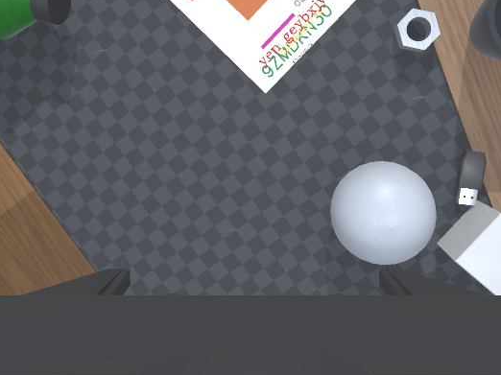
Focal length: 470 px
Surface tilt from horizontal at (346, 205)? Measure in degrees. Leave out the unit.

52

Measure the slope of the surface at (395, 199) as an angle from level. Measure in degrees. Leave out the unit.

25

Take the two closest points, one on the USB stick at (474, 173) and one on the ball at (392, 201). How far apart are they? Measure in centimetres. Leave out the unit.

3

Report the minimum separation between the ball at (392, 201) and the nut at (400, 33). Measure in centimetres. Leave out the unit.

8

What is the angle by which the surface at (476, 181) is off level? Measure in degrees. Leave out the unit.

2

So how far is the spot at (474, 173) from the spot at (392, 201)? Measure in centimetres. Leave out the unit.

9

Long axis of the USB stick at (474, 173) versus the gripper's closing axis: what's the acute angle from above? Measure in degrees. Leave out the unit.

84

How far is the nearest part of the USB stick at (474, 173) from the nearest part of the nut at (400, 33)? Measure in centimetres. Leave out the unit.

8

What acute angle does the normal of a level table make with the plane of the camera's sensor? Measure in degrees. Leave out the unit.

78

